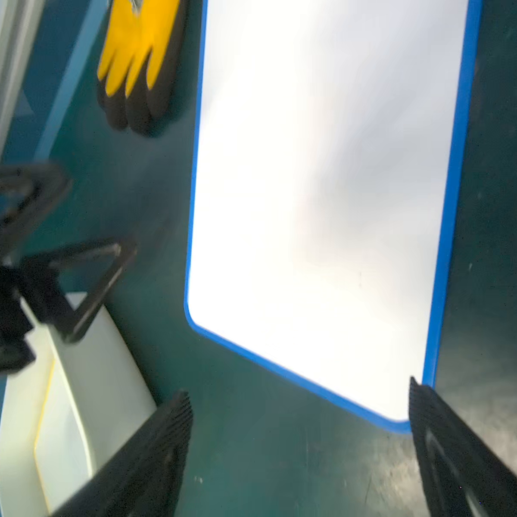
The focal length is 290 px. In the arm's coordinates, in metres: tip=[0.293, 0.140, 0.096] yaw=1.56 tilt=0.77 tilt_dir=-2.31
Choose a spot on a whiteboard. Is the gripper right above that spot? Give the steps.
Whiteboard: pixel (326, 201)
Spot straight below the gripper: (384, 344)
Error right in the image: about -0.038 m
Error up in the image: about 0.080 m
Image right, in the arm's axes = (cos(yaw), sin(yaw)) = (cos(1.56), sin(1.56)) = (0.011, 1.000)
Image up, in the arm's axes = (-sin(yaw), cos(yaw)) = (-1.000, 0.011)
Move = error right * image right + error up * image up = -0.038 * (0.011, 1.000) + 0.080 * (-1.000, 0.011) = (-0.080, -0.037) m
New position = tip + move = (0.293, 0.140) + (-0.080, -0.037) = (0.213, 0.103) m
Distance to move = sqrt((-0.080)^2 + (-0.037)^2) = 0.088 m
Lined up (within 0.02 m)? 0.088 >= 0.02, so no
